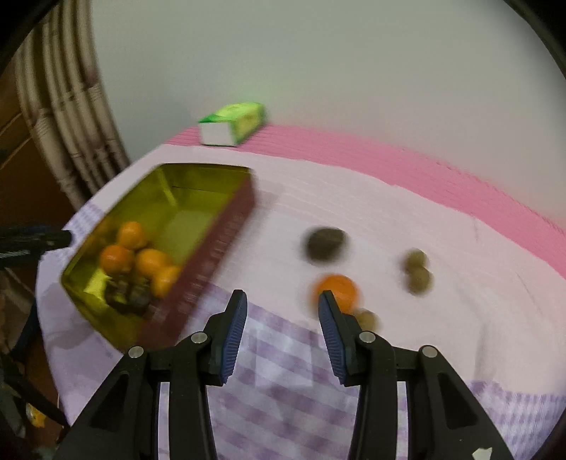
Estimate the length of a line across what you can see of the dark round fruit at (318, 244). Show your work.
Physical span ≈ 3.8 cm
Edges: (304, 244), (345, 245)
Span in pixels = √((345 − 304)² + (245 − 244)²) = 41 px
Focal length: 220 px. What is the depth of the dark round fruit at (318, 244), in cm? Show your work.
Distance = focal length × physical span / span in pixels = 220 × 3.8 / 41 = 20.4 cm
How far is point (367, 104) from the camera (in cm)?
34.2
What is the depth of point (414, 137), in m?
0.338
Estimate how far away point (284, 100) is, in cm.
41.5
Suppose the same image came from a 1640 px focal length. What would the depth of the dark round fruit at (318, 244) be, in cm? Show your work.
Distance = focal length × physical span / span in pixels = 1640 × 3.8 / 41 = 152.0 cm
